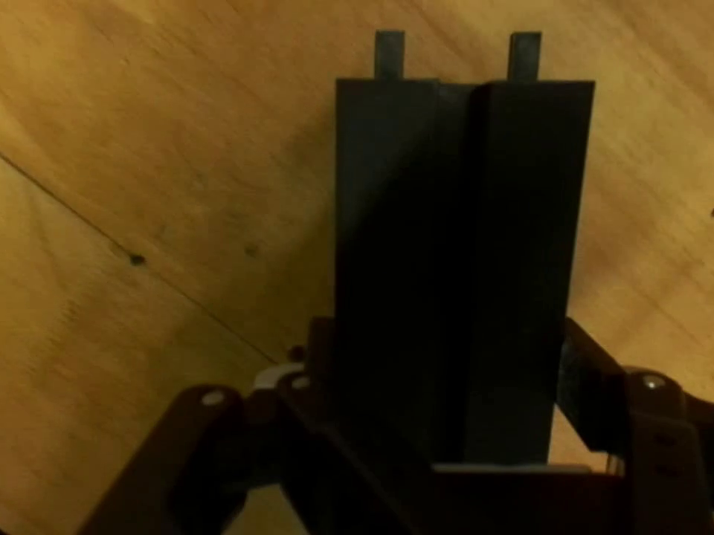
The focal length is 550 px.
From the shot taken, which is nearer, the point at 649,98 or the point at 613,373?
the point at 613,373

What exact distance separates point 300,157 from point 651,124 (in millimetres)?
137

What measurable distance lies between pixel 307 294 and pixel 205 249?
0.04 meters

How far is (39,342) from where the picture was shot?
0.23m

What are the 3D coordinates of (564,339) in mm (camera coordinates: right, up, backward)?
(57, -20, -151)

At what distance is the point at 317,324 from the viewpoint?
0.15 meters

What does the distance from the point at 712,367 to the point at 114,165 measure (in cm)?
26.2

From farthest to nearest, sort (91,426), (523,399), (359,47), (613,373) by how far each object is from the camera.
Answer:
(91,426) > (359,47) > (523,399) > (613,373)

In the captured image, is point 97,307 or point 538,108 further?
point 97,307

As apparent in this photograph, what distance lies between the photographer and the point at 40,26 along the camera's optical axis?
20.3 centimetres

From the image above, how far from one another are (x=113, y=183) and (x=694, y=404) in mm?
205

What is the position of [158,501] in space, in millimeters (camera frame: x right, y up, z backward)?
(-31, -36, -84)

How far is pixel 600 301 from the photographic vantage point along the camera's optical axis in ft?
0.75

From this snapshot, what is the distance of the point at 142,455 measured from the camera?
9.5cm

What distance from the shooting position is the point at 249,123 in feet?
0.69

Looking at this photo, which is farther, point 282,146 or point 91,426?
point 91,426

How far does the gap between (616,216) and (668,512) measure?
167mm

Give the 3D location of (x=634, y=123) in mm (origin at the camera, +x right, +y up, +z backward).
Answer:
(108, 56, -216)

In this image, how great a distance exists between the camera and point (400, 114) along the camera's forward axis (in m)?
0.14

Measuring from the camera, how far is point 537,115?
13.5 centimetres

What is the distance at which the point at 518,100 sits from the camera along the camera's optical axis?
0.13 m

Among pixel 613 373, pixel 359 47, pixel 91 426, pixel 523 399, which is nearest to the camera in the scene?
pixel 613 373

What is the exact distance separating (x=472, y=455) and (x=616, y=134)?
0.456 feet
